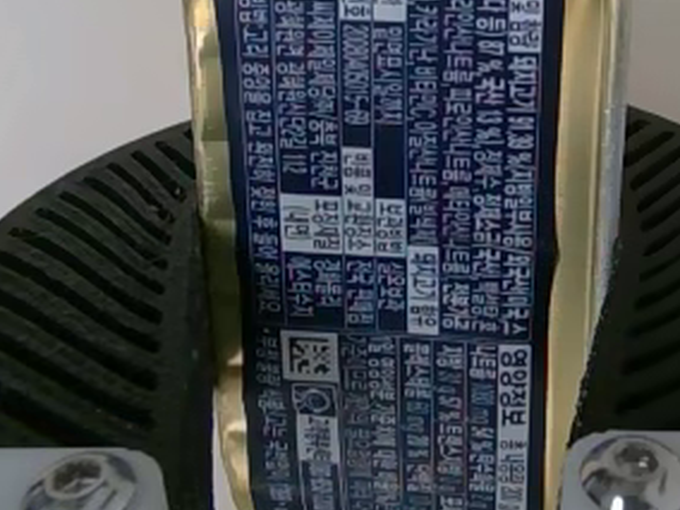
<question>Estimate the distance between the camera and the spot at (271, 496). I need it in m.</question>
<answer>0.120 m</answer>
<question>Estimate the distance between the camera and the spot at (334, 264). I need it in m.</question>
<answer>0.106 m</answer>
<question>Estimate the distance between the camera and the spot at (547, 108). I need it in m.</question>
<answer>0.093 m</answer>
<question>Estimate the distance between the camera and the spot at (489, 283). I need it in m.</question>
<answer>0.102 m</answer>
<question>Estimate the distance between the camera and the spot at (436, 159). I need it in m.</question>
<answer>0.098 m</answer>
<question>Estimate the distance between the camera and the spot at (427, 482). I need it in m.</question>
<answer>0.114 m</answer>
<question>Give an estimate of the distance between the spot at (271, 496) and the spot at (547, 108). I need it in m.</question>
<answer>0.059 m</answer>
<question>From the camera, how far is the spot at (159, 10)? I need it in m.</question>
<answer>0.227 m</answer>
